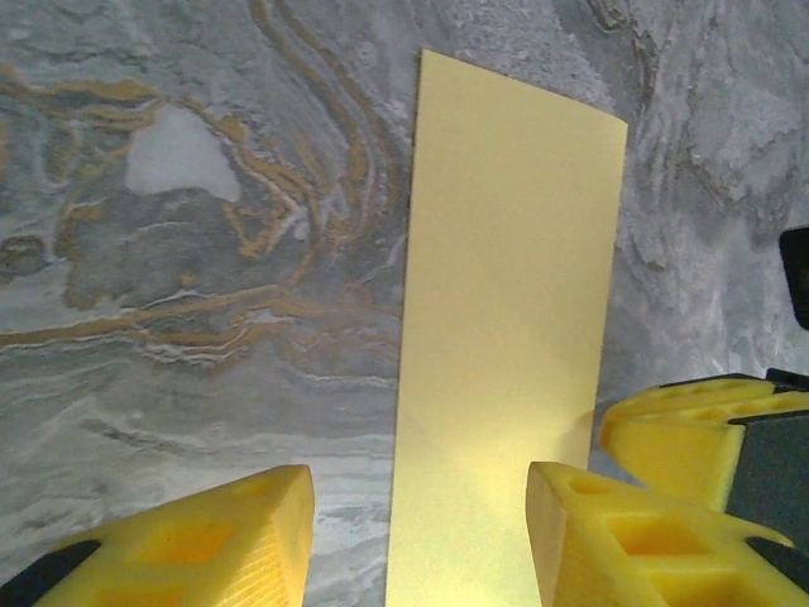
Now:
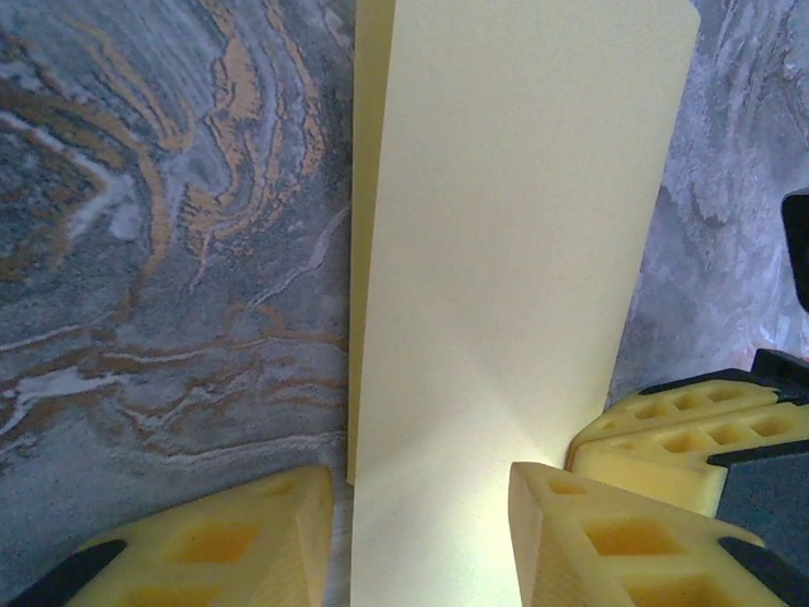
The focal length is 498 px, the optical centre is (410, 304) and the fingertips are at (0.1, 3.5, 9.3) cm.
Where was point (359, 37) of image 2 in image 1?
[416, 139]
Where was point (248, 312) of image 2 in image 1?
[353, 289]
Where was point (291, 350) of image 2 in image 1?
[374, 317]
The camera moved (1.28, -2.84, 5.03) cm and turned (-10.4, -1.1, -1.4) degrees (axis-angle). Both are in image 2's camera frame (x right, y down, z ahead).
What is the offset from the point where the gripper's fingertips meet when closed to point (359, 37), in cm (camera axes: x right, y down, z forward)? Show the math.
Match in image 1: (416, 139)
Lens distortion: small
With the camera's turn undone = (416, 139) rotated by (10.4, 1.1, 1.4) degrees = (432, 31)
Disparity in x = 432 - 359 = 73 px
Pixels from centre = 432 - 410 = 22 px
Depth = (focal length · move right - pixels from centre · move ahead) / disparity = (498 · 1.28 - 22 · 5.03) / 73 = (637.44 - 110.66) / 73 = 526.78 / 73 = 7.2 cm
Right of the camera = (x - centre x) · depth / focal length = (359 - 410) · 7.2 / 498 = -0.7 cm
Down from the camera = (y - centre y) · depth / focal length = (37 - 304) · 7.2 / 498 = -3.9 cm
Offset = (right, down, depth) - fingertips = (-0.7, -3.9, 7.2) - (0.1, 3.5, 9.3) = (-0.8, -7.4, -2.1) cm
Between the fingers? no
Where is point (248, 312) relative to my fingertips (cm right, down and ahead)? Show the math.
Match in image 1: (353, 289)
Lens distortion: small
With the camera's turn undone = (353, 289) rotated by (10.4, 1.1, 1.4) degrees = (363, 196)
Disparity in y = 196 - 312 = -116 px
Pixels from centre = 196 - 304 = -108 px
Depth = (focal length · move down - pixels from centre · move ahead) / disparity = (498 · (-2.84) - (-108) · 5.03) / (-116) = (-1414.32 - (-543.24)) / (-116) = -871.08 / (-116) = 7.5 cm
Right of the camera = (x - centre x) · depth / focal length = (248 - 410) · 7.5 / 498 = -2.4 cm
Down from the camera = (y - centre y) · depth / focal length = (312 - 304) · 7.5 / 498 = 0.1 cm
Offset = (right, down, depth) - fingertips = (-2.4, 0.1, 7.5) - (0.1, 3.5, 9.3) = (-2.5, -3.4, -1.8) cm
Between the fingers? no
